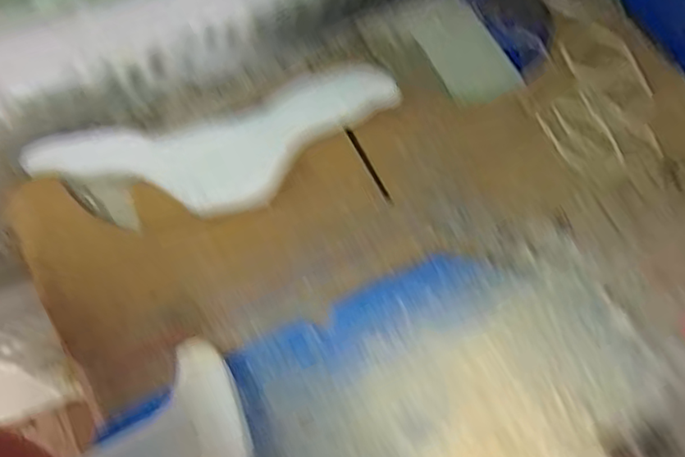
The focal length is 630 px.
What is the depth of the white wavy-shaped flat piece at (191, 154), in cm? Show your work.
Opposite edges: (33, 176), (399, 86)
True span ≈ 26.5 cm
Span in the image = √((399 − 33)² + (176 − 86)²) = 377 px
Depth = focal length × true span ÷ span in the image = 630 × 26.5 ÷ 377 = 44.3 cm
